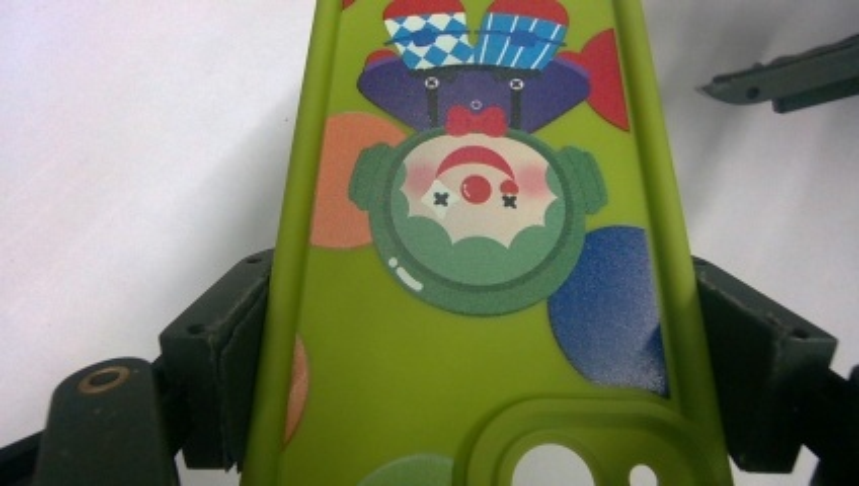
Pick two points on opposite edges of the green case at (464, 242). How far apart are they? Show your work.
Actual size: about 6.8 cm
Endpoints: (278, 242), (685, 242)
Size in the image = 685 - 278 = 407 px
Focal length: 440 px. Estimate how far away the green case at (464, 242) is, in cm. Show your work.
Distance = focal length * actual size / size in the image = 440 * 6.8 / 407 = 7.4 cm
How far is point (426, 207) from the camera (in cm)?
7.6
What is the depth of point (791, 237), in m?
0.17
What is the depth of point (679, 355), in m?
0.07
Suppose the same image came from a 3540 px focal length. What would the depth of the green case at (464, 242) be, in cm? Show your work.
Distance = focal length * actual size / size in the image = 3540 * 6.8 / 407 = 59.1 cm
